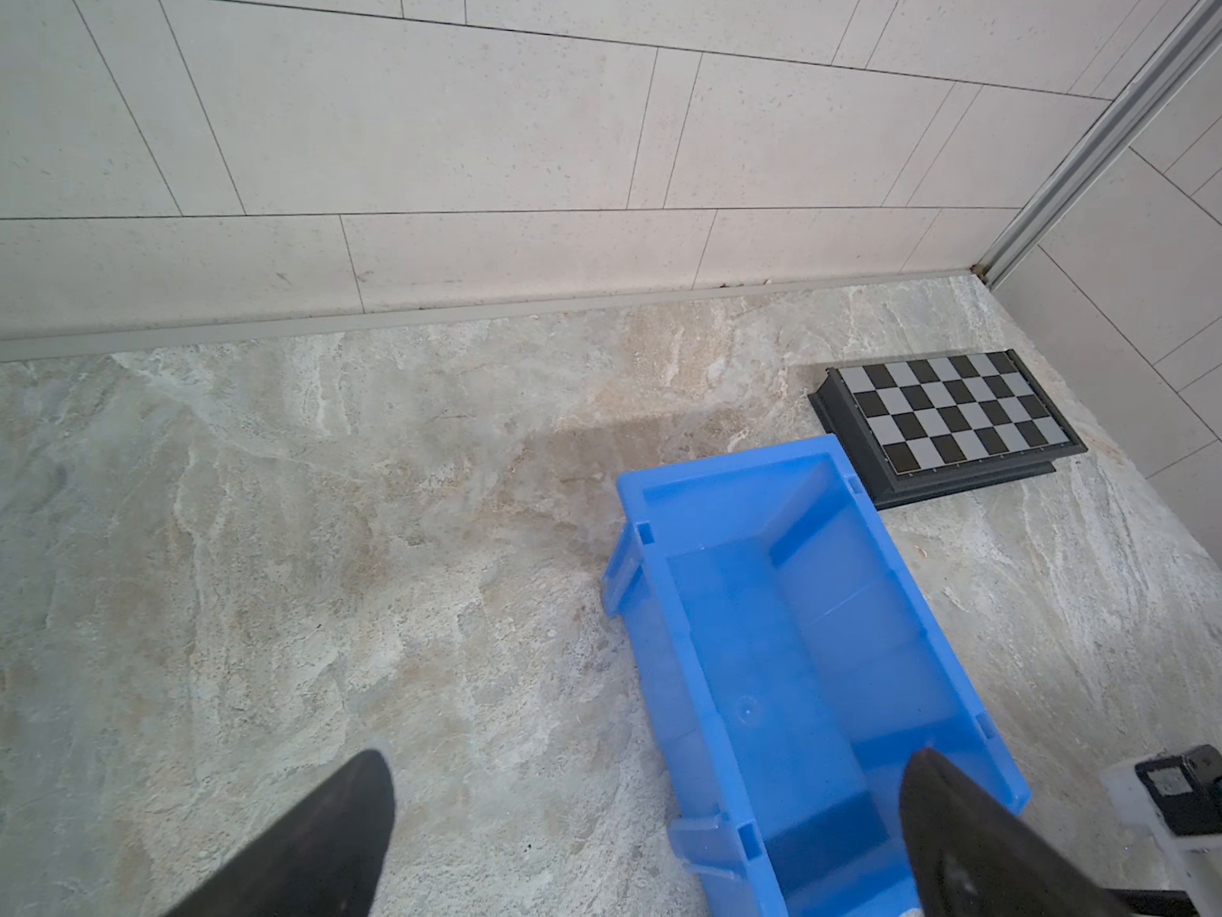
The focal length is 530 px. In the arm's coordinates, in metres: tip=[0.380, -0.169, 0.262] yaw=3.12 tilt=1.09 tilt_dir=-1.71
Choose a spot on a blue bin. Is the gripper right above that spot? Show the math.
Blue bin: pixel (799, 667)
Going straight down, the gripper lands at: (552, 816)
Error right in the image ≈ 0.167 m
Error up in the image ≈ 0.087 m
Image right, in the arm's axes = (cos(yaw), sin(yaw)) = (cos(3.12), sin(3.12)) = (-1.000, 0.022)
Image up, in the arm's axes = (-sin(yaw), cos(yaw)) = (-0.022, -1.000)
Move = error right × image right + error up × image up = 0.167 × (-1.000, 0.022) + 0.087 × (-0.022, -1.000) = (-0.169, -0.083) m
New position = tip + move = (0.380, -0.169) + (-0.169, -0.083) = (0.211, -0.252) m
Length of the move = √((-0.169)² + (-0.083)²) = 0.188 m
Lined up (within 0.02 m)? 0.188 ≥ 0.02, so no
